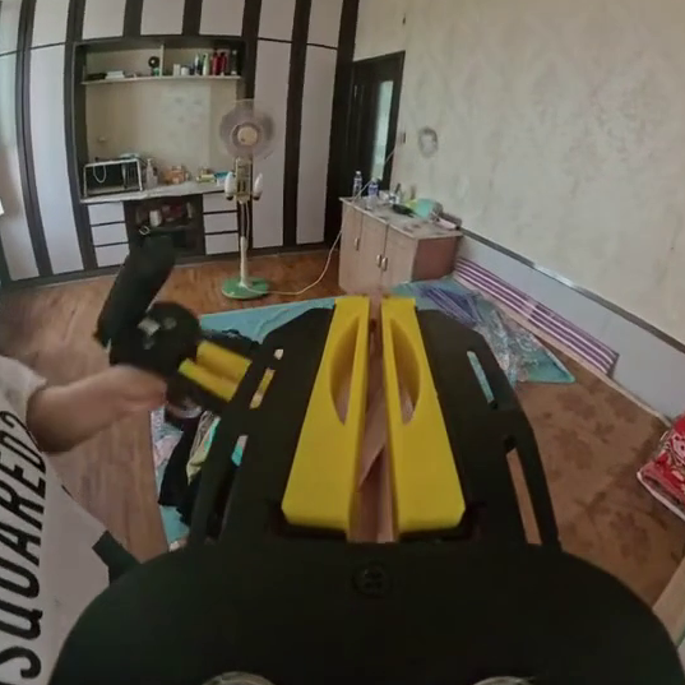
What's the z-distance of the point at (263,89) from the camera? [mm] 3581 mm
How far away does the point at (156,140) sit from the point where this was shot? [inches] 144.0 in
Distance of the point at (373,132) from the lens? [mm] 3650 mm
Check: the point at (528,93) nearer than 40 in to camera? No
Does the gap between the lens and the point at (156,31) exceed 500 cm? No
